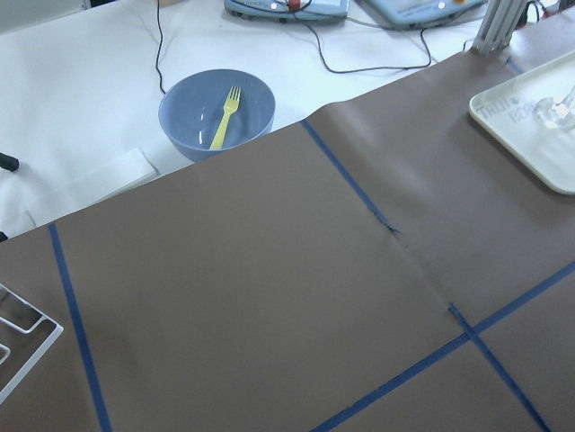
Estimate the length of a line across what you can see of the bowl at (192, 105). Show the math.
Actual span ≈ 20.0 cm
Edges: (164, 130), (269, 89)
Apparent span = sqrt((269 - 164)^2 + (130 - 89)^2) = 113 px
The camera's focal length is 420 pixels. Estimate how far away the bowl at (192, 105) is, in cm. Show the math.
Depth = focal length * actual span / apparent span = 420 * 20.0 / 113 = 74.3 cm
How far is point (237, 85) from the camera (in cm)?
76.6
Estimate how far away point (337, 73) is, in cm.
93.5
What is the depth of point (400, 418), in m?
0.440
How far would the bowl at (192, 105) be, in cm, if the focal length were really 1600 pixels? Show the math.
Depth = focal length * actual span / apparent span = 1600 * 20.0 / 113 = 283.2 cm
